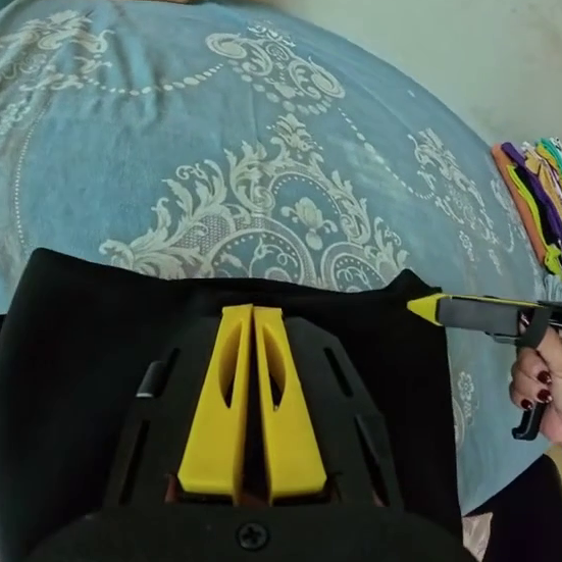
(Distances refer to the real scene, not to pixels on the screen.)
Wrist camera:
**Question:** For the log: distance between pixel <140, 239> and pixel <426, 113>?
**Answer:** 83.0 cm.

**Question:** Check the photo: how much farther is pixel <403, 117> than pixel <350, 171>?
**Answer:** 18.8 cm.

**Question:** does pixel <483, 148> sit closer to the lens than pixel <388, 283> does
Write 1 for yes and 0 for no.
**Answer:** 0

